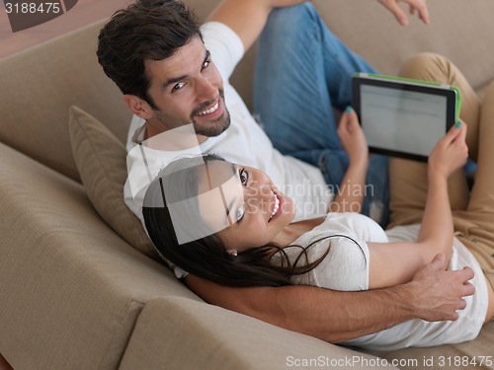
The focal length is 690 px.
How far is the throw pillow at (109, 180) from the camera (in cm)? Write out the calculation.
Opposite edges: (72, 105), (160, 260)
Physical size ≈ 34.8 cm
Apparent size = √((160 − 72)² + (260 − 105)²) = 178 px
Distance = focal length × physical size ÷ apparent size = 690 × 34.8 ÷ 178 = 134.9 cm
